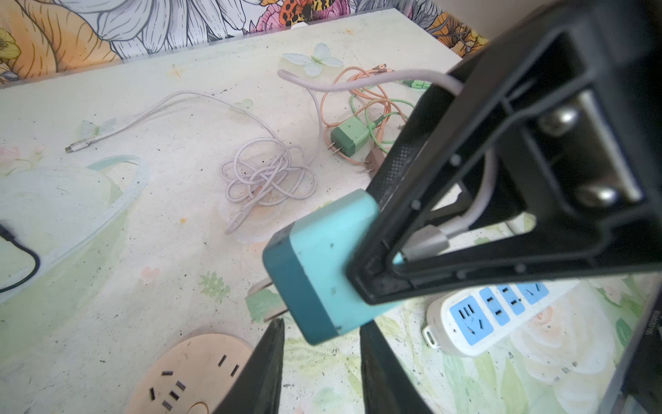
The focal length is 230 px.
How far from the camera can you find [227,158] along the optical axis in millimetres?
322

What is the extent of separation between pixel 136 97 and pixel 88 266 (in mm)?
245

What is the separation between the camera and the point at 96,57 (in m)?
0.394

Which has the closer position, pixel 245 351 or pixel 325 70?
pixel 245 351

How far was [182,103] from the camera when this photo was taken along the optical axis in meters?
0.360

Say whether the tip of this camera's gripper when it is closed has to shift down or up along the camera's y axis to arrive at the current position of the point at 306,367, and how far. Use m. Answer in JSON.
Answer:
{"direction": "down", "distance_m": 0.097}

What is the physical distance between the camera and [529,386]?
236 millimetres

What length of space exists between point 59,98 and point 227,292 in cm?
37.2

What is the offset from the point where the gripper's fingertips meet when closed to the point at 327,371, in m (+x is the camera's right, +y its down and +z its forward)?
(0.003, 0.100, 0.124)

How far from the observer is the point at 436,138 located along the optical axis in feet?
0.213

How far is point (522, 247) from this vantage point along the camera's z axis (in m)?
0.067

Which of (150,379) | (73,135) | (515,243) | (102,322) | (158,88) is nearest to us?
(515,243)

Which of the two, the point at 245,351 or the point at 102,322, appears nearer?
the point at 245,351

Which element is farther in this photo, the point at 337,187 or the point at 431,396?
the point at 337,187

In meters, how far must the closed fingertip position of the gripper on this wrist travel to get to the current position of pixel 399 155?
0.077

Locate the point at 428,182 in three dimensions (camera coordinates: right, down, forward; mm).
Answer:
(29, -5, 65)

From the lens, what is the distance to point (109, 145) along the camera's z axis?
1.007ft

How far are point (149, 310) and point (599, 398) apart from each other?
461mm

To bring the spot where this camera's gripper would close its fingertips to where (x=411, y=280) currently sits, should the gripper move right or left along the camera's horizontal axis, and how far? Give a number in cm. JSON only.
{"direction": "right", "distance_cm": 2.8}

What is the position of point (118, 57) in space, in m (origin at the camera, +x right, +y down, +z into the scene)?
(-0.363, -0.237, 0.410)

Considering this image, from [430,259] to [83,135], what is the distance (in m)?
0.436

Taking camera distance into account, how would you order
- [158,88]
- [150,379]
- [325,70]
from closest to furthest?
1. [150,379]
2. [158,88]
3. [325,70]

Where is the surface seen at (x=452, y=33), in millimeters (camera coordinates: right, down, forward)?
(342, -414, 616)

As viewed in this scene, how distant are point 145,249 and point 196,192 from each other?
78 millimetres

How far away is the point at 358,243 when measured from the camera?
0.079m

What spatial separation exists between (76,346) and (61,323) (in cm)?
2.7

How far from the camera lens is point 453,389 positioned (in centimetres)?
22.5
